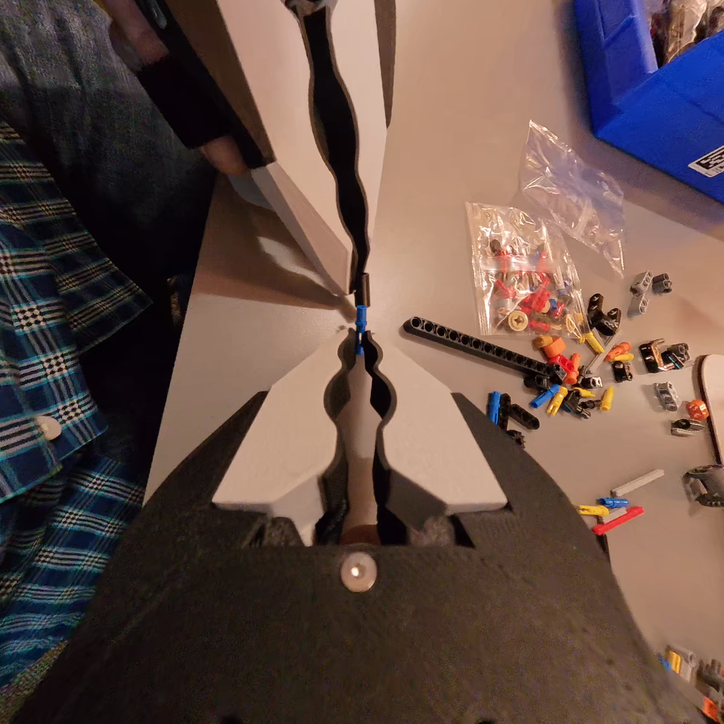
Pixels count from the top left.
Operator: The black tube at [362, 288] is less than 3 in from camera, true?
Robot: No
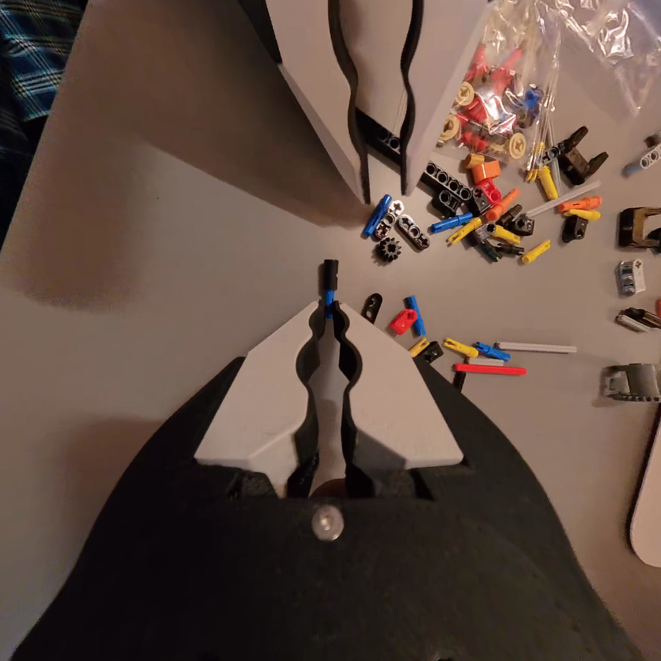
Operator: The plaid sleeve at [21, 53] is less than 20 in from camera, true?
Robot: Yes
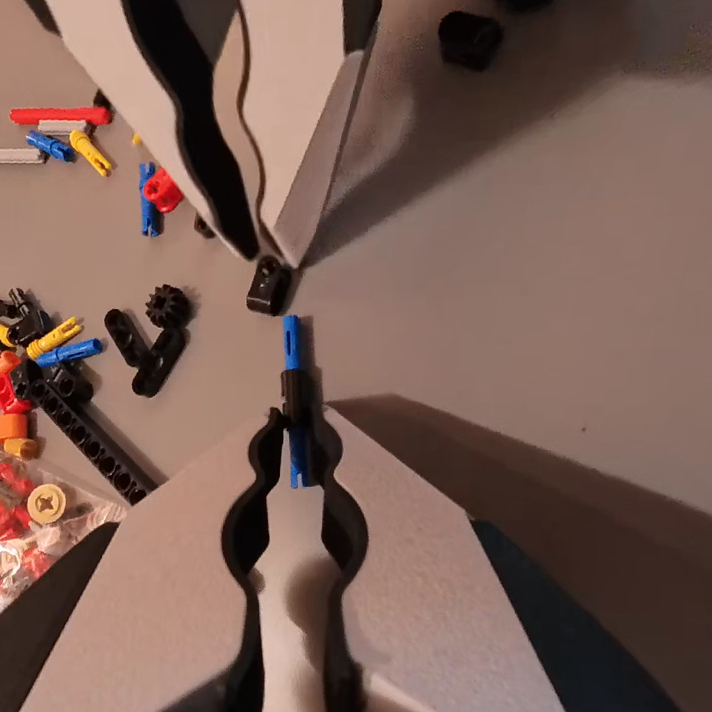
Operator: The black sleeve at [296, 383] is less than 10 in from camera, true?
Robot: Yes
